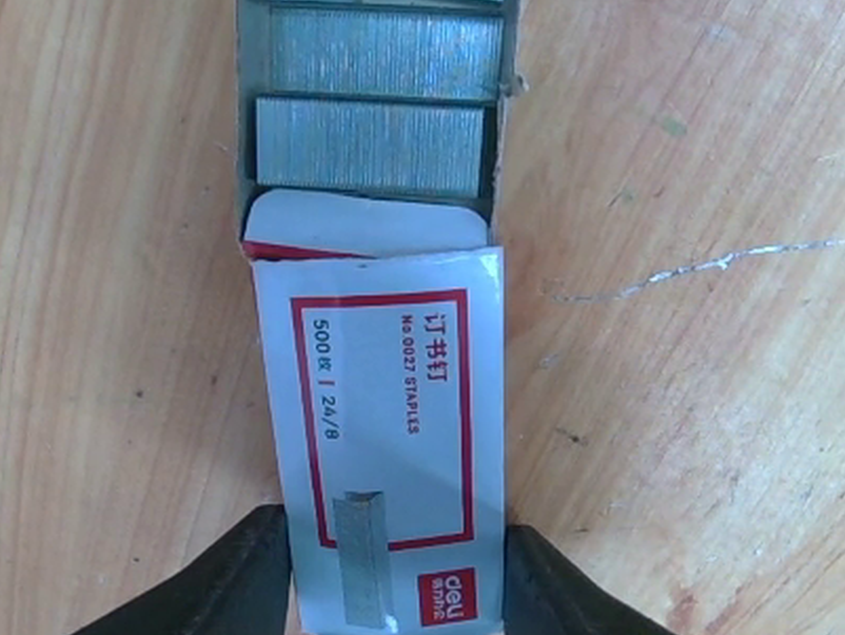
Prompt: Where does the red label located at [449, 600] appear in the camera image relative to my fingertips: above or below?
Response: below

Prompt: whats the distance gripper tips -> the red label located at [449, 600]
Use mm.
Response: 16

